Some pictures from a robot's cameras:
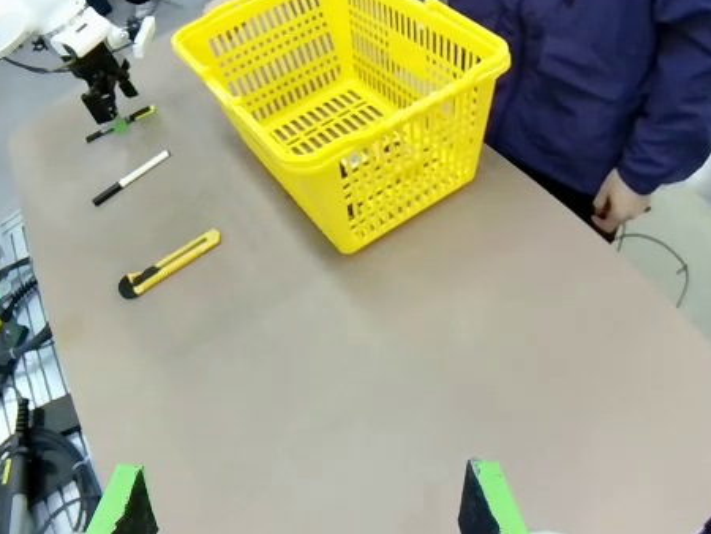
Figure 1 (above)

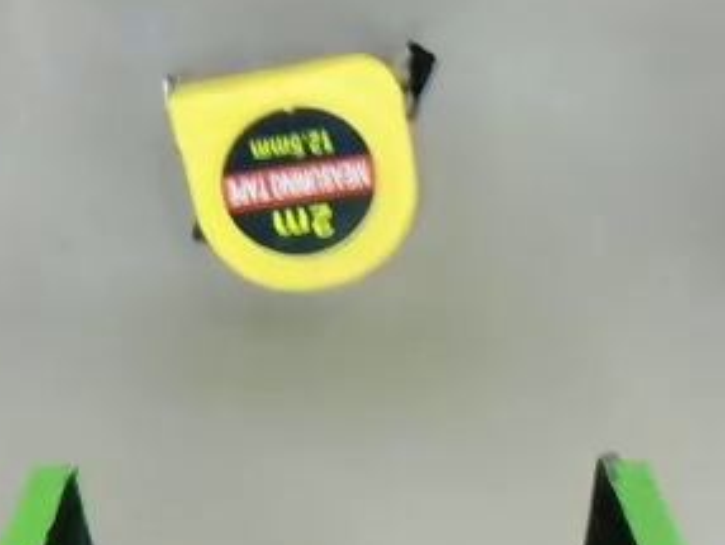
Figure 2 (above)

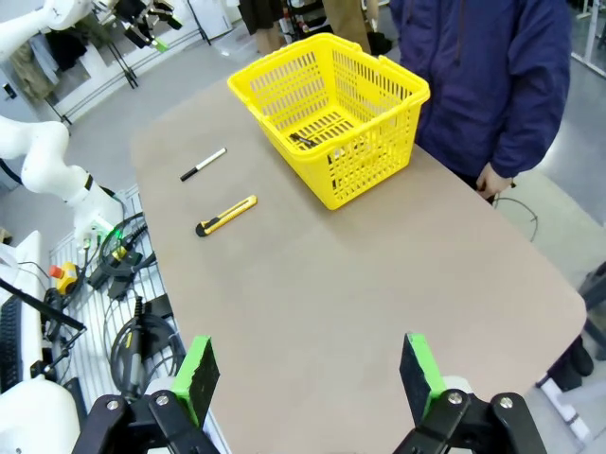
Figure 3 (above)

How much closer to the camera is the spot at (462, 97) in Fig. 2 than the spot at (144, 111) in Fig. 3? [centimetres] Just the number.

275.2

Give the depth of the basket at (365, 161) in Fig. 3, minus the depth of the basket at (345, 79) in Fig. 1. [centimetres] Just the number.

-25.9

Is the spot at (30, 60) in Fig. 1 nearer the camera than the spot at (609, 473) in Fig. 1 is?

no

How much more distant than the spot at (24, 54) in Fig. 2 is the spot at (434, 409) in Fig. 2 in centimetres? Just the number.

3.8

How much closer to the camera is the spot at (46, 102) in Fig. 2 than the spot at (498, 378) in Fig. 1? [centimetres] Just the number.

29.3

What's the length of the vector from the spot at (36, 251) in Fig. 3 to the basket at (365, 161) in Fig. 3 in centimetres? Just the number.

119.8

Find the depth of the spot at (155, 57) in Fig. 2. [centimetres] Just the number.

24.1

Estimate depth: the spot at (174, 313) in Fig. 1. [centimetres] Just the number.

64.5

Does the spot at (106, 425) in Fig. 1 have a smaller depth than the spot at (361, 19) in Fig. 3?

yes

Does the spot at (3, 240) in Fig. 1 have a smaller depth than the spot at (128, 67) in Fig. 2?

no

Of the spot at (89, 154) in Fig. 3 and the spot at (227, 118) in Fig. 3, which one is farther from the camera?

spot at (89, 154) in Fig. 3

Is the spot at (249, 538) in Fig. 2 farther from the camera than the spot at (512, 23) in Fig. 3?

no

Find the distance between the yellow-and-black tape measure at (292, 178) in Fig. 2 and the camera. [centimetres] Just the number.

22.9

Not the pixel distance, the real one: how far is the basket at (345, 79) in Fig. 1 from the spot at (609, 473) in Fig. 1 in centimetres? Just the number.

63.0

